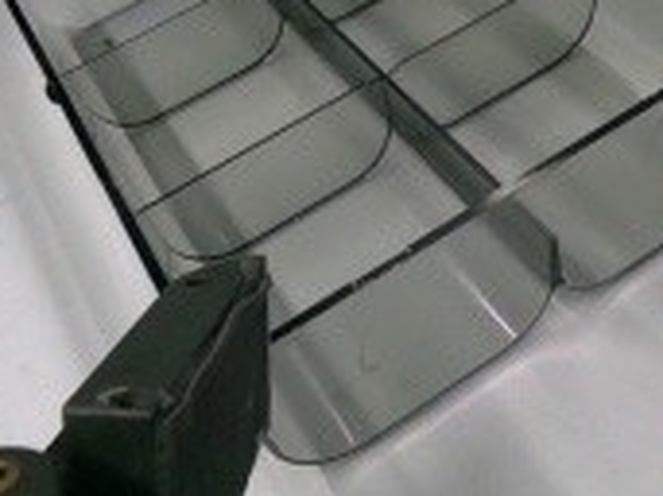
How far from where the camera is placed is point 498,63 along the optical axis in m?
0.204

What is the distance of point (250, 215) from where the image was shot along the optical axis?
0.193 meters

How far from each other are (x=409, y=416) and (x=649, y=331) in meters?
0.049

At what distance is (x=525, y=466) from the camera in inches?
5.77

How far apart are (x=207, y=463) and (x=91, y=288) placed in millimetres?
139

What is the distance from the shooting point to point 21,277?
21.3 centimetres

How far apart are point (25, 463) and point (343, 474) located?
0.317 feet

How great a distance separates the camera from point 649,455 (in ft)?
0.463

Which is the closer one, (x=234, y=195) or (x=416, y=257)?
(x=416, y=257)

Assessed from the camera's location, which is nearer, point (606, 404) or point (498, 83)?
point (606, 404)

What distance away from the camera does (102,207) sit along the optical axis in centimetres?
22.1

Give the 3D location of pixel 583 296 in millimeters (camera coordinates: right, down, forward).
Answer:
(50, 10, 163)

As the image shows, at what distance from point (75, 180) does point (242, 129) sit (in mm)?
47

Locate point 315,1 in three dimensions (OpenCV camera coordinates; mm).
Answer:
(-4, -70, 242)

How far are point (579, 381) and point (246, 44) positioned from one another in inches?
5.32

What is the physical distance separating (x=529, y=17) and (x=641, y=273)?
72 mm

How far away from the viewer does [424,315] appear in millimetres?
138

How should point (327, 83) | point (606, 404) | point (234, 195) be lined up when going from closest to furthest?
point (606, 404), point (234, 195), point (327, 83)

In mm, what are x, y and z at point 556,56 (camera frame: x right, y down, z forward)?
(55, -47, 202)

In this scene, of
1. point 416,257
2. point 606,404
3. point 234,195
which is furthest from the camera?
point 234,195

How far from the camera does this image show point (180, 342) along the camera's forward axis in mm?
76

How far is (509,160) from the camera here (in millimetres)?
187
